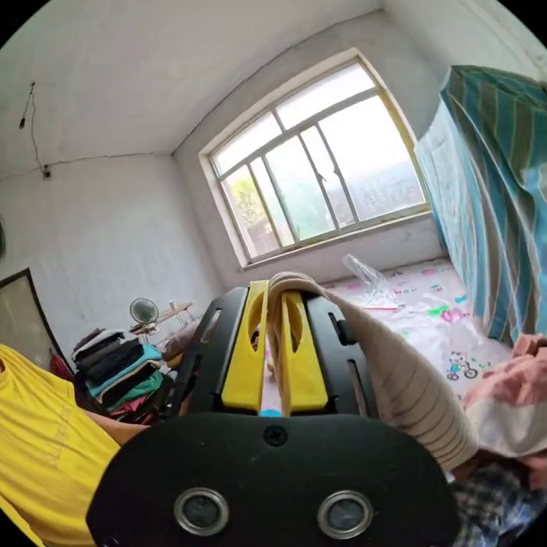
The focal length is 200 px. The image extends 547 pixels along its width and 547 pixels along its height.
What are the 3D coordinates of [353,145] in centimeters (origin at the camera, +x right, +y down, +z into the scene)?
(82.1, -132.5, 175.7)

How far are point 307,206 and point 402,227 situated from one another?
107.9cm

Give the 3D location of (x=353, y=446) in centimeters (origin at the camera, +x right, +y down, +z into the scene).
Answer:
(2.2, 4.6, 3.9)

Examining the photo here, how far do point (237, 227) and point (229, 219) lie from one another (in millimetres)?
164

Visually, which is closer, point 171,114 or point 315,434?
point 315,434

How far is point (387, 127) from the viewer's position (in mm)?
1508

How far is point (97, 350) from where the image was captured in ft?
2.987

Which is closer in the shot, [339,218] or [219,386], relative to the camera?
[219,386]

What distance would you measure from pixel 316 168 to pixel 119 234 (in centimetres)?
244.0

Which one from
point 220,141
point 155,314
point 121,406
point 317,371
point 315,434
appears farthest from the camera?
point 220,141

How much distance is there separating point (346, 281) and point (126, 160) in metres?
3.288

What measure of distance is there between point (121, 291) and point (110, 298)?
0.537ft

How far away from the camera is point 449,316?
0.817 m

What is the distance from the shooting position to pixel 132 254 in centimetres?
212.0

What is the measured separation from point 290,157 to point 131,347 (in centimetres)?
236.6

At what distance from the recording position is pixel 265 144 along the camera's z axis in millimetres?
2212

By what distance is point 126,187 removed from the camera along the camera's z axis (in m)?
2.130

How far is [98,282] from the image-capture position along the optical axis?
5.678ft

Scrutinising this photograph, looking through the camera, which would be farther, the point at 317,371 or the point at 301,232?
the point at 301,232

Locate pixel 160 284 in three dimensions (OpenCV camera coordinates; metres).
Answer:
(-1.445, 0.135, 2.335)

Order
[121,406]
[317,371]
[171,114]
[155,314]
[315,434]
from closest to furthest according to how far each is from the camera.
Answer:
[315,434]
[317,371]
[121,406]
[155,314]
[171,114]

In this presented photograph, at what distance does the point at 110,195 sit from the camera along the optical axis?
6.405 feet

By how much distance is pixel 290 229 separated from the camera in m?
2.462
